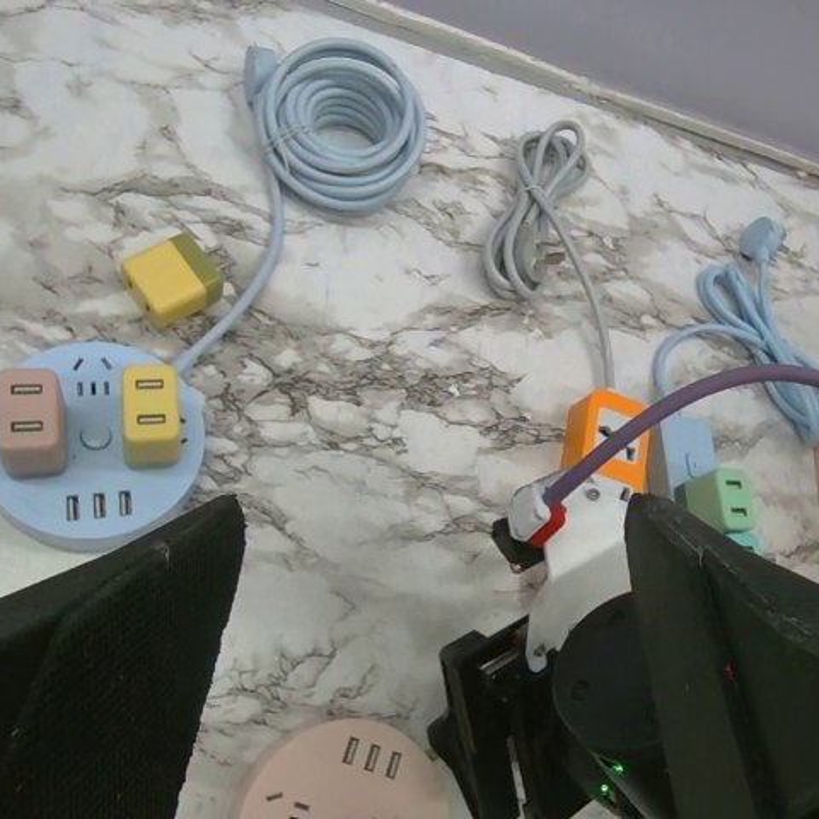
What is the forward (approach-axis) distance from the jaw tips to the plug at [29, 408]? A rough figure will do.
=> roughly 5 in
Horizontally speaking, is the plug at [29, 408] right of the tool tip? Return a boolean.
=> false
